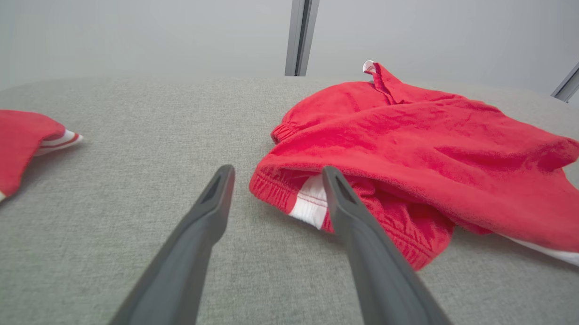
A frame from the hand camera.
Compute the depth of the garment at (408, 148) in camera coordinates. I need it in centimeters.
Answer: 18.7 cm.
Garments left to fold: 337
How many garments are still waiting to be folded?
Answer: There are 337 garments left to fold.
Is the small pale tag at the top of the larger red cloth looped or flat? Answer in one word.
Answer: Looped
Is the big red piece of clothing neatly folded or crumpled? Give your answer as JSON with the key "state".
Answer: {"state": "crumpled"}
Let me check the distance from the point at (88, 197) to the garment at (408, 148). I need it in centimeters.
Answer: 24.4 cm.
The point at (241, 121) is how far from the camera, in centimeters?
Answer: 24.1 cm.
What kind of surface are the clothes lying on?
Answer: They are lying on a flat grey surface.
When you look at this picture and think about how far things are from the camera, which would you say is nearer, the point at (503, 64) or the point at (336, 107)?
Answer: The point at (336, 107).
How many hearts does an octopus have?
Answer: An octopus has three hearts.
